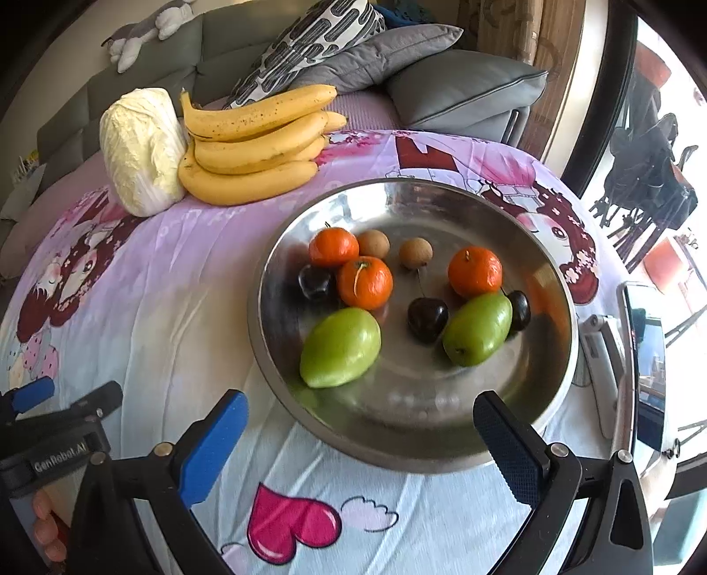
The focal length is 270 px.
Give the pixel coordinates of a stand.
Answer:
[602,369]

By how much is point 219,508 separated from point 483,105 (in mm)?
620

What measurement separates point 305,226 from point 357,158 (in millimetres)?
178

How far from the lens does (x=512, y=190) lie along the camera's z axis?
284 mm

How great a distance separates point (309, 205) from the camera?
0.21m

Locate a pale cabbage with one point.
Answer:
[142, 150]

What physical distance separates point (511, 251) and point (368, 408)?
181mm

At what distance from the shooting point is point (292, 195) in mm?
269

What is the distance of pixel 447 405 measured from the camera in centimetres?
15.9

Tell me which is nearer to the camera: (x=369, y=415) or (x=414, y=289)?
(x=369, y=415)

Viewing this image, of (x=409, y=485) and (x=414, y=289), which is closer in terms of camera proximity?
(x=409, y=485)

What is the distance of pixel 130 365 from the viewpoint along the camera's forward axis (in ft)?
0.54

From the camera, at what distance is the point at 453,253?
225mm

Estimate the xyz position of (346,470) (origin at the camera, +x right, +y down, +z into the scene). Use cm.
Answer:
(-0.7, 8.9, 13.3)

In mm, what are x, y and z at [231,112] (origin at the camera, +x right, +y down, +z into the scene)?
(-137, -215, 211)

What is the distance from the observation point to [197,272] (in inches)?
8.43

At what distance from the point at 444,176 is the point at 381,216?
133mm

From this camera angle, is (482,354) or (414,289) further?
(414,289)

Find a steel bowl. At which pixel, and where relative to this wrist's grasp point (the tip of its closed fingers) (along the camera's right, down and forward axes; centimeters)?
(547, 354), offset (13.6, -0.6, 3.1)

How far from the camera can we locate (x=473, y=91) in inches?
12.84
